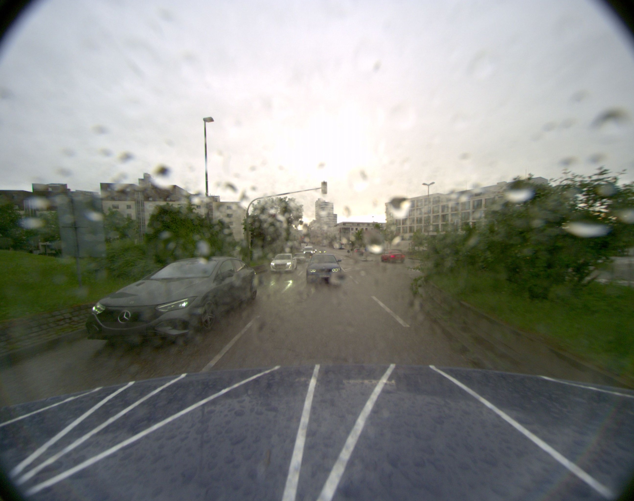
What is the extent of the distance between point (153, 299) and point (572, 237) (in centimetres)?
671

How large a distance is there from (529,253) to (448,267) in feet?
12.6

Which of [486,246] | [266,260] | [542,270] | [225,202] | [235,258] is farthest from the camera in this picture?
[225,202]

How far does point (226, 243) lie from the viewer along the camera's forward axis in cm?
1743

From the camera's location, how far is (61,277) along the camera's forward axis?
7924 millimetres

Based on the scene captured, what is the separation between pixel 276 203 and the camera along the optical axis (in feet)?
105

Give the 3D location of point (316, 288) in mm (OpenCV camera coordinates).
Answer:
(-92, 1599, 10113)

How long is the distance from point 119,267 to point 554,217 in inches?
496

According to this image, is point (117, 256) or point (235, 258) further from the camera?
point (235, 258)

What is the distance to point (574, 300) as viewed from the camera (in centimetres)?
352

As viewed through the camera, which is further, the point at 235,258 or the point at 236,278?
the point at 235,258

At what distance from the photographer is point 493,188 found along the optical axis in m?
70.6

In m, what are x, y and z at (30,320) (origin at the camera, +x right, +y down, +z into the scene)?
(-5.66, 1.32, 4.38)

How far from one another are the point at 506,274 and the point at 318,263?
8.51 meters

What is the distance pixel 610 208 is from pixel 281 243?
35675 millimetres

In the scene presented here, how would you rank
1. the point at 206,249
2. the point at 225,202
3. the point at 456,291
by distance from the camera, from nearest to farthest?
the point at 456,291
the point at 206,249
the point at 225,202

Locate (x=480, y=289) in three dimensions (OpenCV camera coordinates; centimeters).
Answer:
(382, 86, 523)

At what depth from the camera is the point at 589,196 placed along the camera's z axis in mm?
3258

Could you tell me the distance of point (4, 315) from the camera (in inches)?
174

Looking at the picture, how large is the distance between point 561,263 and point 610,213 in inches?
34.7

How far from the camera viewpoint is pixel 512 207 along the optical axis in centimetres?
392

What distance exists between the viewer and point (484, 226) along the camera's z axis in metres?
4.24

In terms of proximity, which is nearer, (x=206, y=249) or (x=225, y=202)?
(x=206, y=249)
